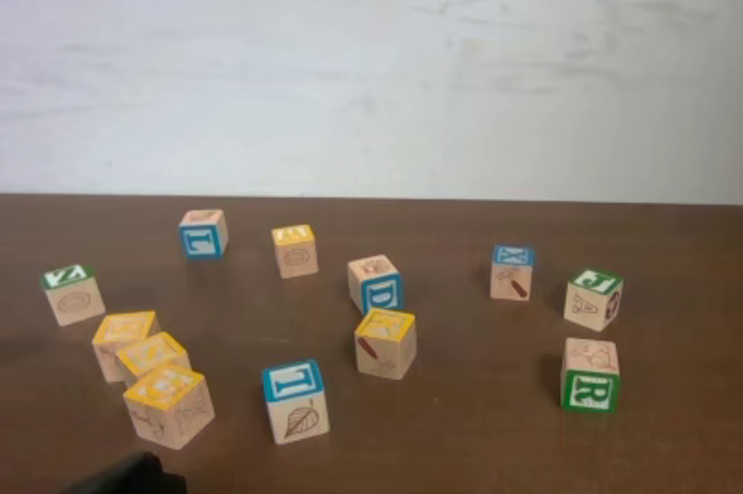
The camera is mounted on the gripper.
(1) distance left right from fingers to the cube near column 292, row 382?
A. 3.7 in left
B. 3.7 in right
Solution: A
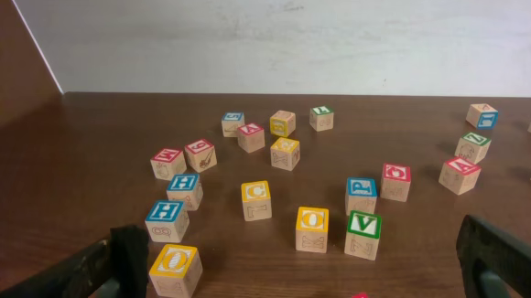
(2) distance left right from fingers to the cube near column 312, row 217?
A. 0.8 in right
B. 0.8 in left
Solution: A
